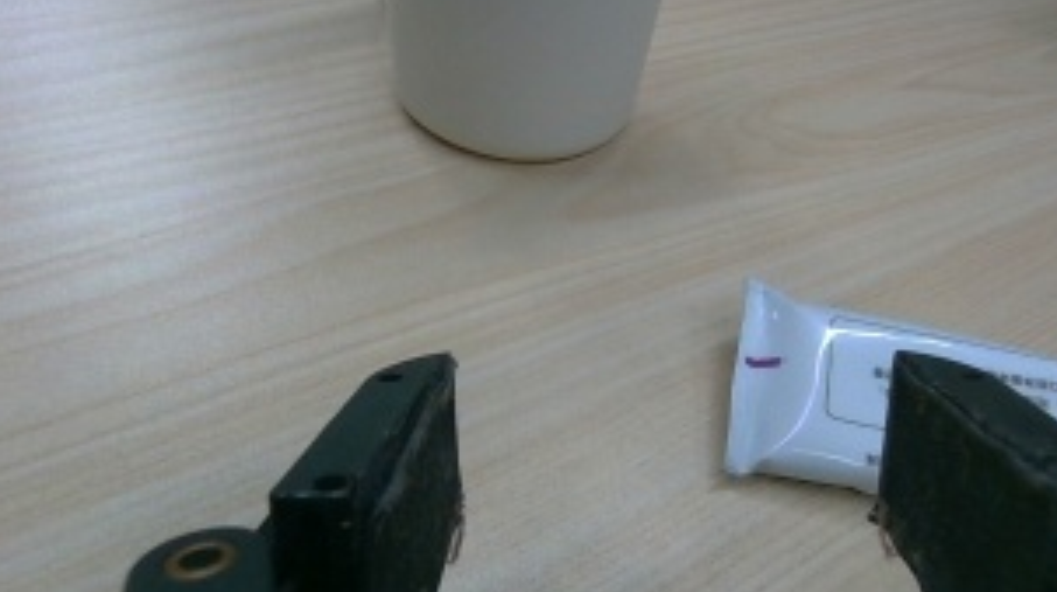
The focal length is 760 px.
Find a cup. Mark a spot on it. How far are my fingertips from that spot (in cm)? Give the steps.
Where the fingertips would meet: pixel (675, 401), depth ≈ 11.4 cm
Cup: pixel (523, 8), depth ≈ 16.9 cm
Ahead = object depth − fingertip depth = 16.9 − 11.4 = 5.5 cm
Right of the fingertips ≈ -2.9 cm
Down from the fingertips ≈ -8.4 cm
Straight-line distance = √(ahead² + right² + down²) = √(5.5² + (-2.9)² + (-8.4)²) = 10.5 cm
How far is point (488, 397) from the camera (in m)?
0.152
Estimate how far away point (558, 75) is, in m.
0.183
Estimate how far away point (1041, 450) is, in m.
0.073
